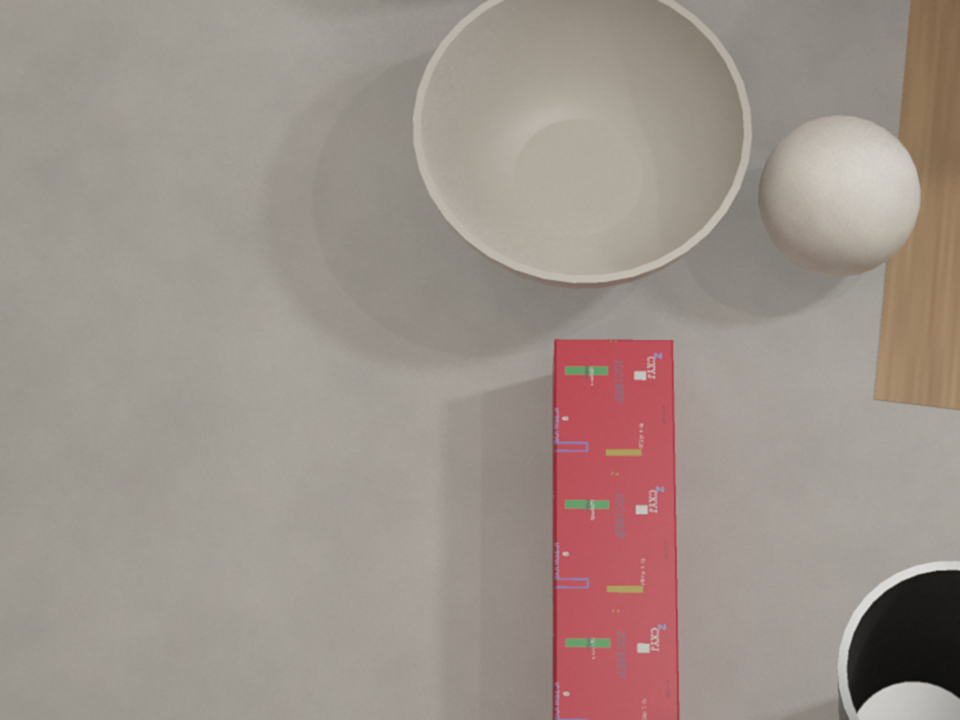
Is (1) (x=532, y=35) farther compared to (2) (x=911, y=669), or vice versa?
(1) (x=532, y=35)

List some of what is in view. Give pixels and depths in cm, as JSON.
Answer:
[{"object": "ball", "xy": [839, 195], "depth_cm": 120.2}]

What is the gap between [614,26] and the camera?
1262mm

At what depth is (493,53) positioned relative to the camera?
1.260m

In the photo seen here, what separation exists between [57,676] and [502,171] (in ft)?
0.876

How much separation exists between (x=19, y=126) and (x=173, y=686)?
0.798 ft

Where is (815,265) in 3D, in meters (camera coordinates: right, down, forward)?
(0.129, -0.036, 1.223)

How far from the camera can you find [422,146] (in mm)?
1221

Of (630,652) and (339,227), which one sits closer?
(630,652)

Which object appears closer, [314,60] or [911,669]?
[911,669]

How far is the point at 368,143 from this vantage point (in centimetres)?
127.7

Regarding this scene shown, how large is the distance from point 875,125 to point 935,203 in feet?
0.194

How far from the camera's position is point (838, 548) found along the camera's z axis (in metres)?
1.215

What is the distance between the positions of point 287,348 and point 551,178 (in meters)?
0.126

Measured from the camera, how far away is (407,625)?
120.4 cm

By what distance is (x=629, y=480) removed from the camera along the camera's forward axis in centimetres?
118.5

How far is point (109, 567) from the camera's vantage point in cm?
121.2

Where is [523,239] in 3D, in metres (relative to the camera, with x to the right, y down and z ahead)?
(0.017, -0.048, 1.255)
